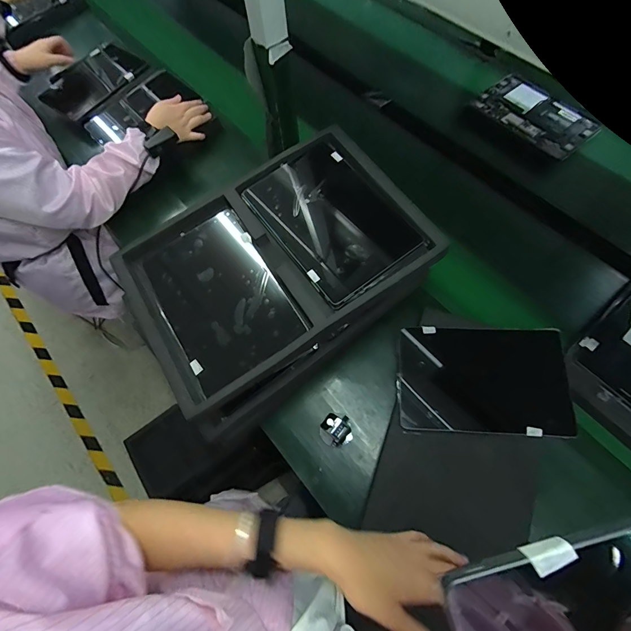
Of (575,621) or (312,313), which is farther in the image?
(575,621)

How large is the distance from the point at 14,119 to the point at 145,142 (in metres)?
0.229

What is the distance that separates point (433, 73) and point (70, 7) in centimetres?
120.7

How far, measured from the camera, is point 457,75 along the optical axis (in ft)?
3.539

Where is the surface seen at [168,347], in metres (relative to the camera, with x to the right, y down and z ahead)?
(-0.211, 0.046, 0.510)

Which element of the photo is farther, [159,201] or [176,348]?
[159,201]

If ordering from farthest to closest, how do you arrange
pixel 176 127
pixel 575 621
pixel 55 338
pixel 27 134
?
pixel 55 338
pixel 176 127
pixel 27 134
pixel 575 621

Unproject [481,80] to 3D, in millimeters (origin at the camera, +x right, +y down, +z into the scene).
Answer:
(487, -686, 1039)

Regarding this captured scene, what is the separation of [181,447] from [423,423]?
0.832m

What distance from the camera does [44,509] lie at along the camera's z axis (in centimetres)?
24.3

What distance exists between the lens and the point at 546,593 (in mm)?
622

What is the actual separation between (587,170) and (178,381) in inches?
36.65

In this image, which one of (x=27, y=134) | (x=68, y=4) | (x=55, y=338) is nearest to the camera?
(x=27, y=134)

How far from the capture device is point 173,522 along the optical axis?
33.3 centimetres

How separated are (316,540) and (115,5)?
6.410 feet

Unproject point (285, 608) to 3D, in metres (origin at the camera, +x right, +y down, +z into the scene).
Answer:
(-0.029, 0.285, 0.346)

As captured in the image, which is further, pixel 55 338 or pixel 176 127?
pixel 55 338

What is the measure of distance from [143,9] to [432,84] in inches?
48.18

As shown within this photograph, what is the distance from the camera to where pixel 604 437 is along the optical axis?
21.74 inches

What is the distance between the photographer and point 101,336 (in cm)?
152.7

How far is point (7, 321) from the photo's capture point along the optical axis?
168.8 cm

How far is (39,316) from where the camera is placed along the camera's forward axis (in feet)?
5.284

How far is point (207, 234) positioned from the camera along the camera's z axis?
0.570m
